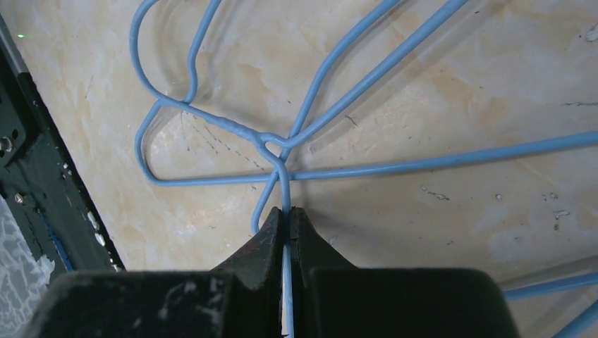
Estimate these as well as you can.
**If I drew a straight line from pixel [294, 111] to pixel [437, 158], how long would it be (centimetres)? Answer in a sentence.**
The vector from pixel [294, 111] to pixel [437, 158] has a length of 6.5 centimeters.

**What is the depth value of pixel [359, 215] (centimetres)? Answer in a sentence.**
The distance from the camera to pixel [359, 215] comes out to 13.8 centimeters.

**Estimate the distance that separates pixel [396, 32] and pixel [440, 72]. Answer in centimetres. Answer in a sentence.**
Taking depth into account, pixel [396, 32] and pixel [440, 72] are 2.3 centimeters apart.

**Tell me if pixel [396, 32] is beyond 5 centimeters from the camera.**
Yep.

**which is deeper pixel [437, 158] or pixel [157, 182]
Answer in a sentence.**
Comparing how far pixel [437, 158] and pixel [157, 182] are from the camera, the farther is pixel [157, 182].

